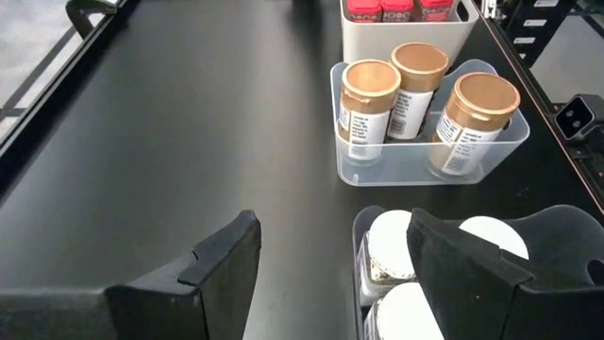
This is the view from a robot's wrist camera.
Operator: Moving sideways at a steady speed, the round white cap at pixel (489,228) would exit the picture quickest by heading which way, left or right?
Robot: right
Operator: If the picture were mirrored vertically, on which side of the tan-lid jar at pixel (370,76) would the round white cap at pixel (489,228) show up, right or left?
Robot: right
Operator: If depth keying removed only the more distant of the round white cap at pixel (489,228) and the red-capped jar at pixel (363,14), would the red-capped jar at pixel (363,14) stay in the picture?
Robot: no
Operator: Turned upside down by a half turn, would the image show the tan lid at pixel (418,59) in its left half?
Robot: yes
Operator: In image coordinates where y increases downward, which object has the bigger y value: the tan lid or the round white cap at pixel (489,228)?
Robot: the round white cap
